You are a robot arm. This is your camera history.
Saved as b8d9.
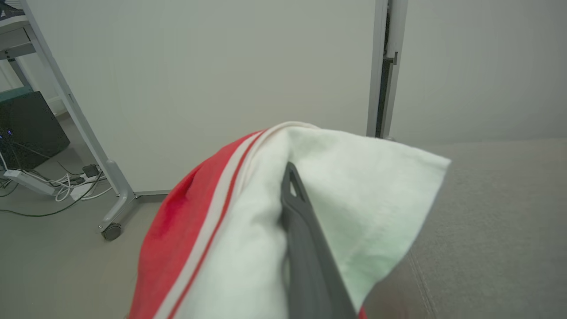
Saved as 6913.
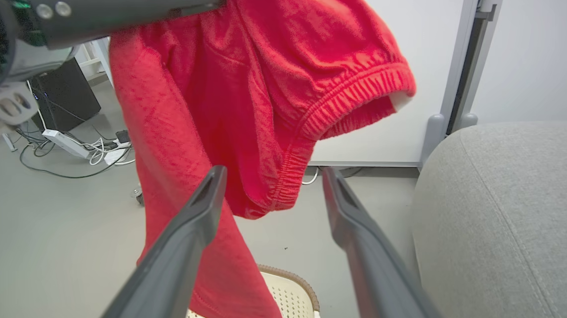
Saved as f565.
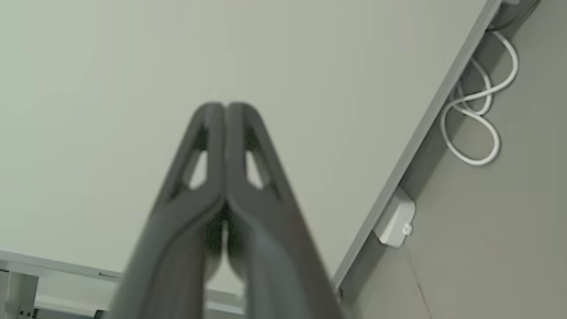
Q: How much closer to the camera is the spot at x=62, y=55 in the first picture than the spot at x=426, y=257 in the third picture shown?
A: 31.3cm
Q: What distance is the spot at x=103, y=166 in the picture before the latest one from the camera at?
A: 112.6cm
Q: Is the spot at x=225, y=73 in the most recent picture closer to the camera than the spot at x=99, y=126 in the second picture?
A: yes
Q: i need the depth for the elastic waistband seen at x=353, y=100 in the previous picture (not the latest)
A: 10.9cm
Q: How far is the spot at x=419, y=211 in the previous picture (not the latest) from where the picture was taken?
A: 46.2cm
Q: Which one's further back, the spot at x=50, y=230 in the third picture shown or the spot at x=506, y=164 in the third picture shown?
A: the spot at x=50, y=230 in the third picture shown
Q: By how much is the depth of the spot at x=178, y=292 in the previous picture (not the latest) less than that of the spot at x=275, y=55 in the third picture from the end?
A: 53.7cm
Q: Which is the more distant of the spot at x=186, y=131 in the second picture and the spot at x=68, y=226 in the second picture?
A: the spot at x=68, y=226 in the second picture
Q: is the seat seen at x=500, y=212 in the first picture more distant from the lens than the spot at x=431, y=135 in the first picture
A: no
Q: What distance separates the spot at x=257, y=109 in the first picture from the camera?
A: 68.1cm
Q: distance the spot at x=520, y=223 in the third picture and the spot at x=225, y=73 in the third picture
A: 44.1cm
